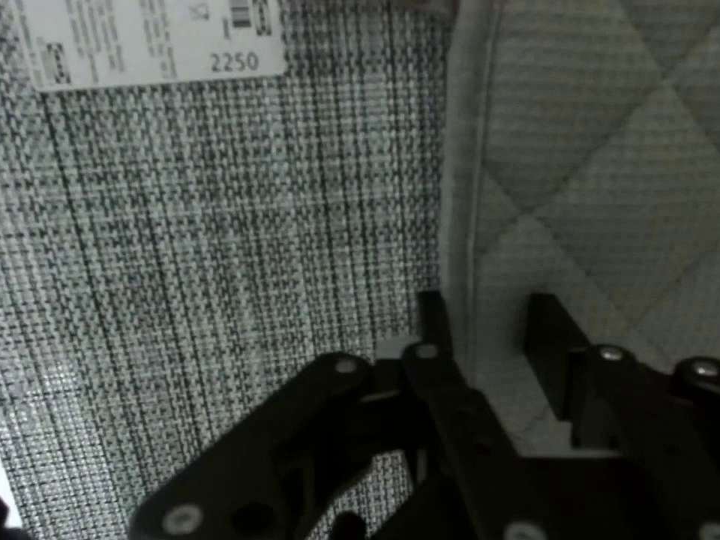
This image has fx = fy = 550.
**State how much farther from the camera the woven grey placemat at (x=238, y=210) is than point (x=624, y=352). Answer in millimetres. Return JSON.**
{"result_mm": 24}

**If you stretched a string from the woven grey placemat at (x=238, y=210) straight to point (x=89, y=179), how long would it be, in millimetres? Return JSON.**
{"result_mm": 37}

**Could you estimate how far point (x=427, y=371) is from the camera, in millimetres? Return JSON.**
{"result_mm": 118}

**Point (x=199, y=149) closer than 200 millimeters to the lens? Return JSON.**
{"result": true}

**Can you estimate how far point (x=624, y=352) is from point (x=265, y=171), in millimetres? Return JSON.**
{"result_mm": 100}

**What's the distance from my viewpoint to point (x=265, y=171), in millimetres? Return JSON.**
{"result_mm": 148}

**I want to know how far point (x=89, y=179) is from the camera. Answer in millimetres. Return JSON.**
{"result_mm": 143}

